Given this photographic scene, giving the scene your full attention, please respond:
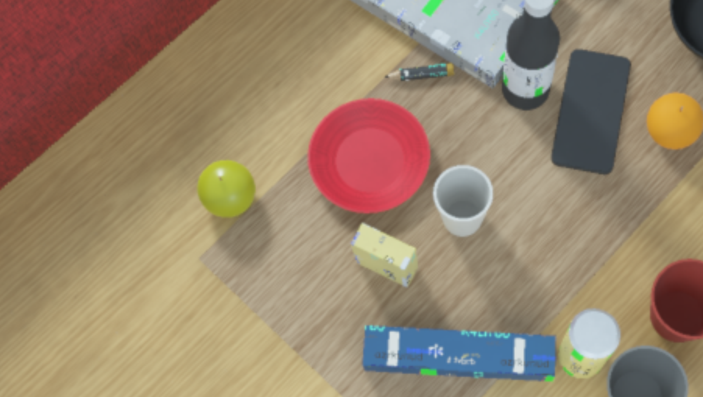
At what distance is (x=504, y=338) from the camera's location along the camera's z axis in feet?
4.04

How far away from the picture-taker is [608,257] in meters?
1.29

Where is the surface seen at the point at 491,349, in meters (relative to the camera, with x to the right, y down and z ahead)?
(0.157, 0.170, 1.229)

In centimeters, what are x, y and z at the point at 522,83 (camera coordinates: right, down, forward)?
(20.1, -13.5, 128.7)

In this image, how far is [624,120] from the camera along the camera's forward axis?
52.88 inches

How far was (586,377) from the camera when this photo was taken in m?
1.24

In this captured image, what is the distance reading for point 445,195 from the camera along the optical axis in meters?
1.29

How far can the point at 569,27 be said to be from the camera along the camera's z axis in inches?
54.72

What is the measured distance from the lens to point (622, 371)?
1227mm

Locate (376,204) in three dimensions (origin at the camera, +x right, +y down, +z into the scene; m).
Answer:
(0.030, 0.008, 1.319)

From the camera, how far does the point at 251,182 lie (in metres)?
1.31

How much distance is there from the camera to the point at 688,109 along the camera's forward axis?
50.22 inches
